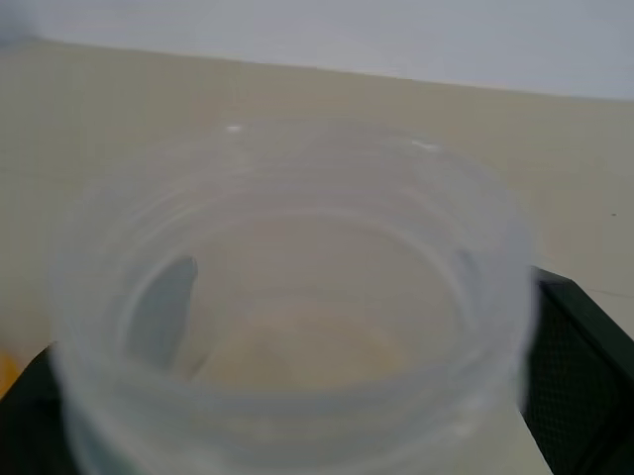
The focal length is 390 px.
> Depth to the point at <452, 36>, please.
45cm
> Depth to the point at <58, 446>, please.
7cm
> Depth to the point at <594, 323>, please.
7cm
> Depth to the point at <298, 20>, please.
49cm
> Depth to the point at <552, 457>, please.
8cm
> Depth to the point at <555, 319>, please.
7cm
